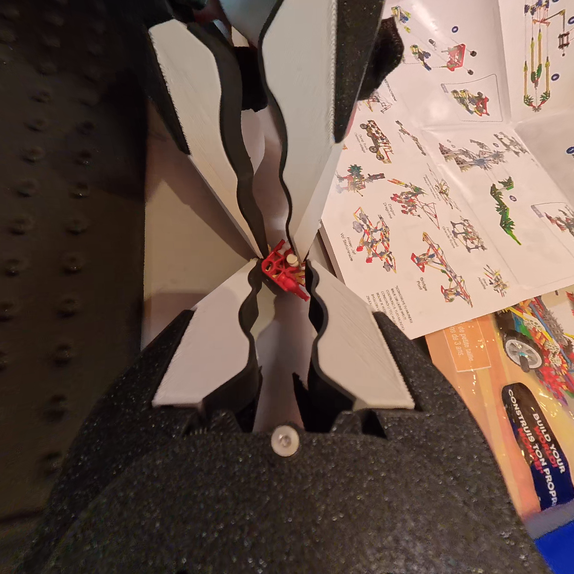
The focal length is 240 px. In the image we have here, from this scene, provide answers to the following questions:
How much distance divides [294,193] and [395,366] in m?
0.080

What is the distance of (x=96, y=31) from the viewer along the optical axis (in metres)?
0.166

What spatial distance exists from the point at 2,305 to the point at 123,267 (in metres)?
0.050

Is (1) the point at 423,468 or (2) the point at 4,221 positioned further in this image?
(2) the point at 4,221

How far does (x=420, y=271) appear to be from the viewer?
171 mm

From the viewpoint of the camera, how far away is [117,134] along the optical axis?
0.493ft

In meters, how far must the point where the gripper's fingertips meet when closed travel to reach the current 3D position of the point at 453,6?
0.385

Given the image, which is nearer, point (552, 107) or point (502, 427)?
point (502, 427)

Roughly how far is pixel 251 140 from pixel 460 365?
190 mm

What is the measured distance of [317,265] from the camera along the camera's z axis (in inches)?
5.05

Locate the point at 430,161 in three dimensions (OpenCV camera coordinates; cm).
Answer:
(12.9, -11.3, 21.7)

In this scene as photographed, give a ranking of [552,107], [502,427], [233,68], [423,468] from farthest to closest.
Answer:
[552,107]
[502,427]
[233,68]
[423,468]

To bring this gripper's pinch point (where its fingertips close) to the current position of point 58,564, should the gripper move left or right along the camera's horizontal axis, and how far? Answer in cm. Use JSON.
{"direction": "left", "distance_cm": 3.5}

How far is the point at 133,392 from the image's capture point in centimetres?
6.5

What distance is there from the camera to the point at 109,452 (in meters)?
0.053

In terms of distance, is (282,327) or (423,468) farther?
(282,327)

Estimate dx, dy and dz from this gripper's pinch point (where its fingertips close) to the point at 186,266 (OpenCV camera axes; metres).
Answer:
(-0.065, 0.002, 0.001)

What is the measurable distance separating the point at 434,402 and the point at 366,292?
0.102m

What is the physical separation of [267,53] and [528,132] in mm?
352

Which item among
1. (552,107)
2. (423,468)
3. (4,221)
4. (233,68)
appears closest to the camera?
(423,468)

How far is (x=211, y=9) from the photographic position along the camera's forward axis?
0.095 meters

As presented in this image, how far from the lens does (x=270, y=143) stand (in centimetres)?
19.1

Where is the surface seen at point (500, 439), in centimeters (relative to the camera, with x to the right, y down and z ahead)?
(13.1, 9.3, 14.7)

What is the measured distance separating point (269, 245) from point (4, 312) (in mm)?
133

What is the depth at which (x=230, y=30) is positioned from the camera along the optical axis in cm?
11.0

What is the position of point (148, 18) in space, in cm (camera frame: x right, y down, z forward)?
(-4.8, -9.4, 8.4)

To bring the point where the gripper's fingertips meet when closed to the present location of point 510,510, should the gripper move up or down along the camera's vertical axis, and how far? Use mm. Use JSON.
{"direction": "down", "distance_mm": 57}
